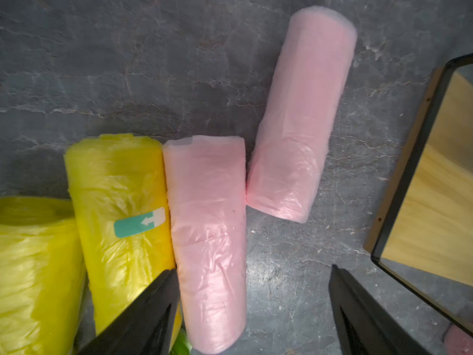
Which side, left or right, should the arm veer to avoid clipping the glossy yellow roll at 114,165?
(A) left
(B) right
B
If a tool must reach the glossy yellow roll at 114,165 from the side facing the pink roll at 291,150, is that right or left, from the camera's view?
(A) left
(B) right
B
